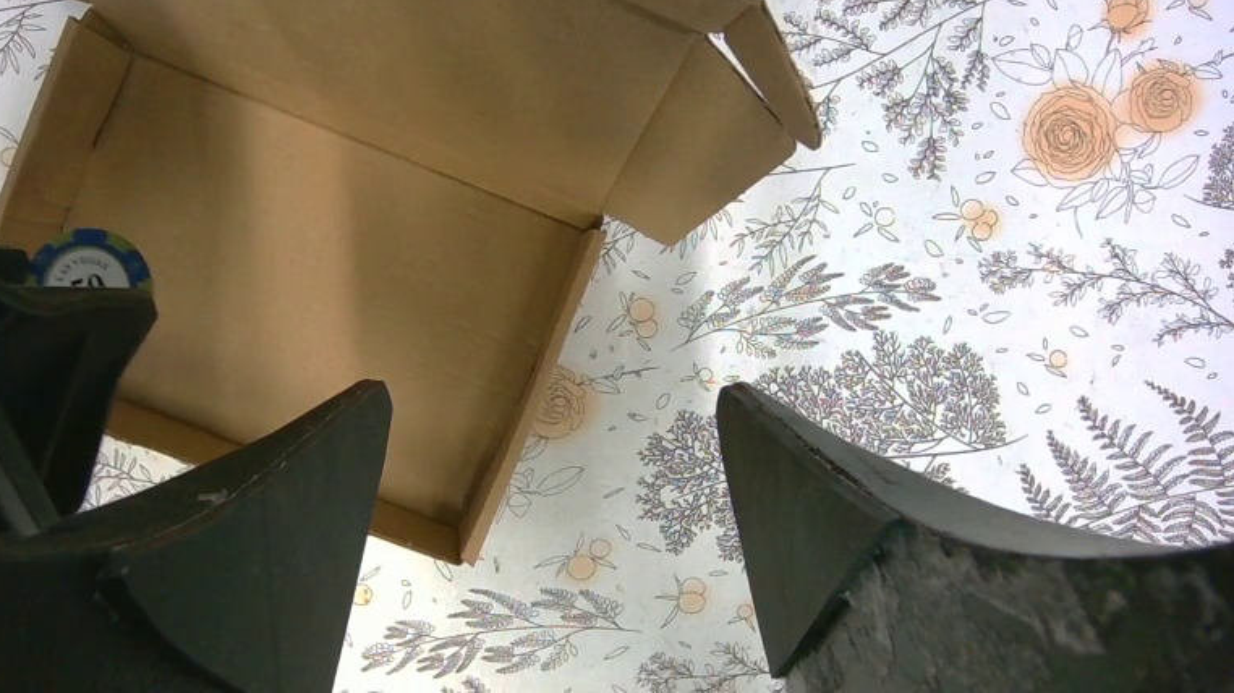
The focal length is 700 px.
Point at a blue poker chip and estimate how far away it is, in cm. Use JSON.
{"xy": [88, 259], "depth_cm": 22.4}
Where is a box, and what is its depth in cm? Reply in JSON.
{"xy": [360, 102], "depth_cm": 22.7}
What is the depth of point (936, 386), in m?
0.287
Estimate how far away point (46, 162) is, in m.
0.251
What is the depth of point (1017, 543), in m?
0.065
